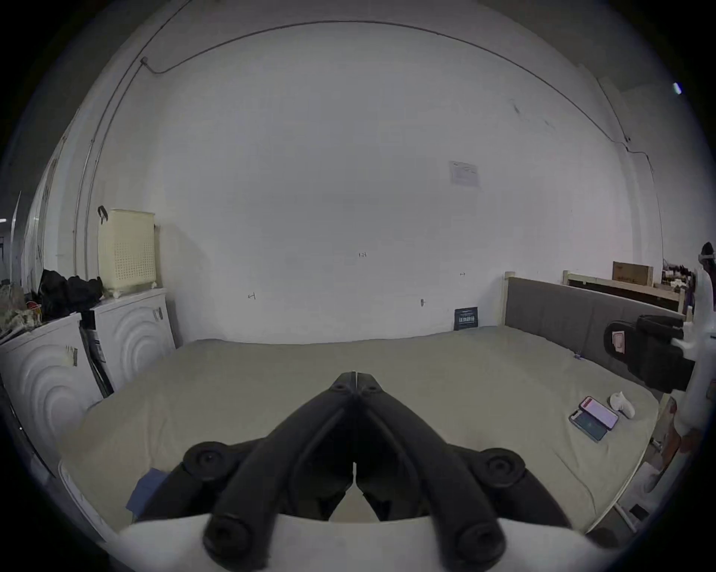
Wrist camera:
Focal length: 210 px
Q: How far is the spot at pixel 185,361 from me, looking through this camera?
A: 76 cm.
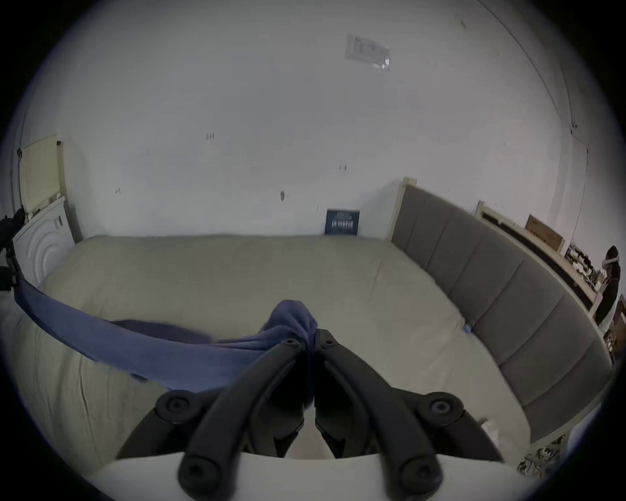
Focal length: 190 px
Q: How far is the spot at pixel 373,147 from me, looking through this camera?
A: 77 cm.
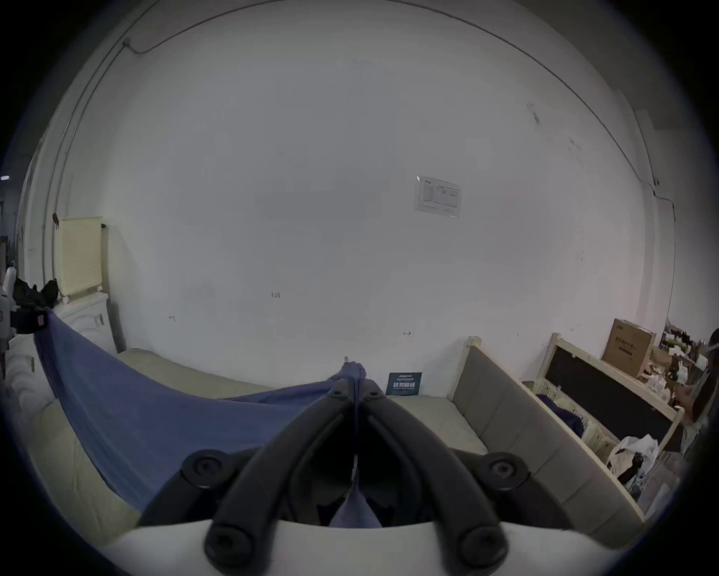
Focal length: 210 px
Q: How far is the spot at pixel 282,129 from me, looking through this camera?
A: 73 cm.
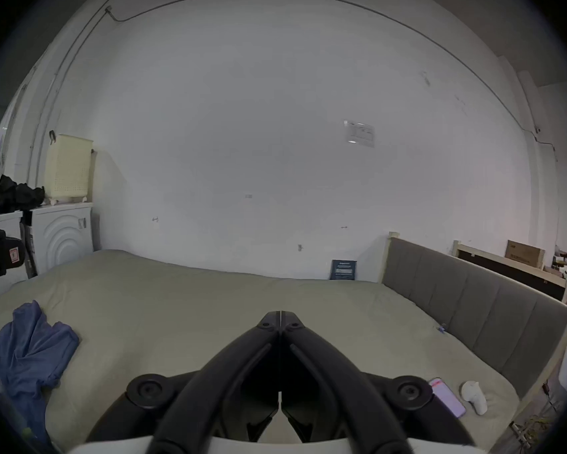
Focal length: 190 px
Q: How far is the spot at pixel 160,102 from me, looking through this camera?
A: 96 cm.
